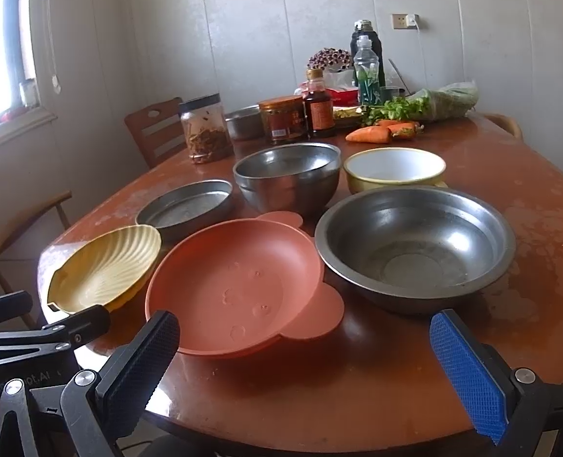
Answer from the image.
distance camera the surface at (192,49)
It's about 1290 millimeters away.
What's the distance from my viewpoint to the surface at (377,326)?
The camera is 182 millimeters from the surface at (377,326).
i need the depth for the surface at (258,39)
1205 millimeters or so.
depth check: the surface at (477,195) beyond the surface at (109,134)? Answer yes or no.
no
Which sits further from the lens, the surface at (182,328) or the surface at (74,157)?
The farther one is the surface at (74,157).
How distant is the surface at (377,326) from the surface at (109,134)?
About 1511 millimeters, straight-line.
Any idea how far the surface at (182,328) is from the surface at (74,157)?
Around 1260 millimeters, point to point.
